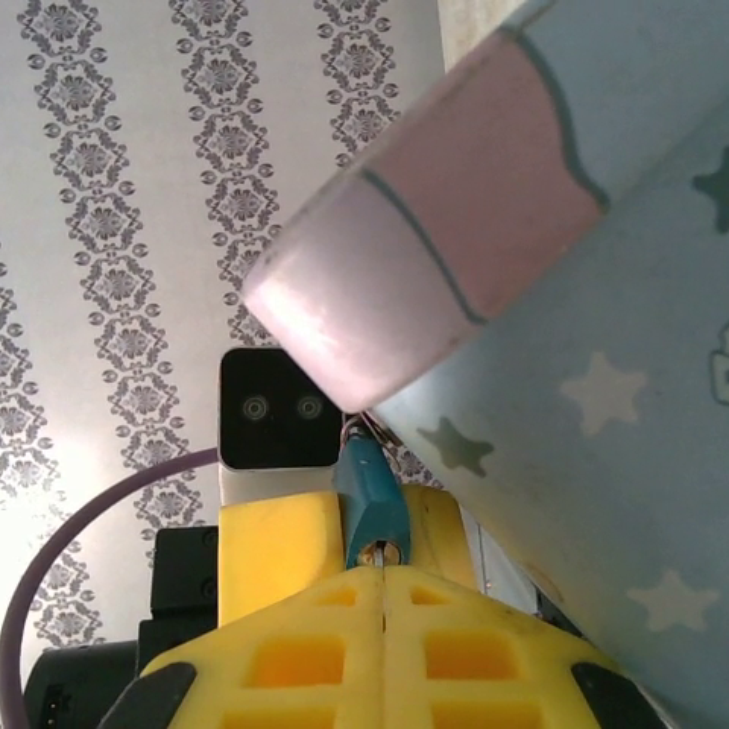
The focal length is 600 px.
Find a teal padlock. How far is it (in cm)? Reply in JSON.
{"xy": [365, 492], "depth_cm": 10.9}
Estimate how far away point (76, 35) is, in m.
0.541
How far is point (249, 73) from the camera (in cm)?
56.5
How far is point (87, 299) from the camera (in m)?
0.590
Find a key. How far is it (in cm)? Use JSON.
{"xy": [388, 553], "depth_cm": 10.6}
